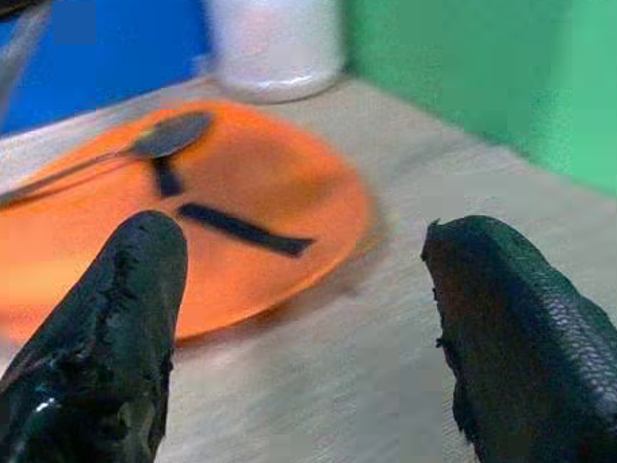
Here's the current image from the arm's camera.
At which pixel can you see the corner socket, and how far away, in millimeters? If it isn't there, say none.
none

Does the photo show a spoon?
Yes

